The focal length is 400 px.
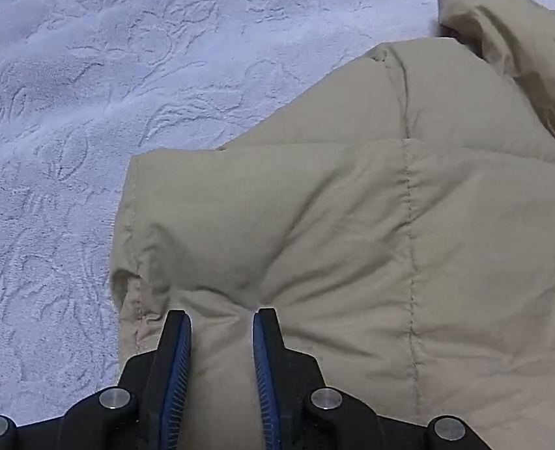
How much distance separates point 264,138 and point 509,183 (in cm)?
9.9

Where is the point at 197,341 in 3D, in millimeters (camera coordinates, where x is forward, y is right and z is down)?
(118, -24, 36)

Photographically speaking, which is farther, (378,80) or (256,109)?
(256,109)

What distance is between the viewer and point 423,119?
0.507 feet

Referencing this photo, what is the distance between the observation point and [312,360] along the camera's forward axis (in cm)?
9.4

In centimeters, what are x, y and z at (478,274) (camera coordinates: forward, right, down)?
(12.3, 6.8, 1.6)

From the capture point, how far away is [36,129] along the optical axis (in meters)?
0.178

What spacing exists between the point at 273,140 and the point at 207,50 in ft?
0.330

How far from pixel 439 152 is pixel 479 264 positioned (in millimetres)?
45

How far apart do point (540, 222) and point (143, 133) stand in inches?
7.16

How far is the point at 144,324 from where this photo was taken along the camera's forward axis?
0.120 metres

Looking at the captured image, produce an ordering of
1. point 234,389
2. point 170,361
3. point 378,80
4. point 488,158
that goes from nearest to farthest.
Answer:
point 170,361 → point 234,389 → point 488,158 → point 378,80

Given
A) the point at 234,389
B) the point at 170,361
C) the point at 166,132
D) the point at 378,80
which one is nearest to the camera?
the point at 170,361

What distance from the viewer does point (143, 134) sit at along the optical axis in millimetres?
184

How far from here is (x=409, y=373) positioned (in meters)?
0.112

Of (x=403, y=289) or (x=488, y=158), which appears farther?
(x=488, y=158)

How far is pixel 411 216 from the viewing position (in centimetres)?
12.9

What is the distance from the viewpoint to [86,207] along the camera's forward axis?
0.531 feet

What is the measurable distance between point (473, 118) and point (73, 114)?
0.196 metres

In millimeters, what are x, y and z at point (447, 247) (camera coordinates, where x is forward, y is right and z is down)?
(126, 57, 8)

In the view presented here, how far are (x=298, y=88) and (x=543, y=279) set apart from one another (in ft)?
0.497

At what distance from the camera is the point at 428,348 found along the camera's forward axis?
0.115 m

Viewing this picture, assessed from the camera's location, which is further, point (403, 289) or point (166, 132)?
point (166, 132)
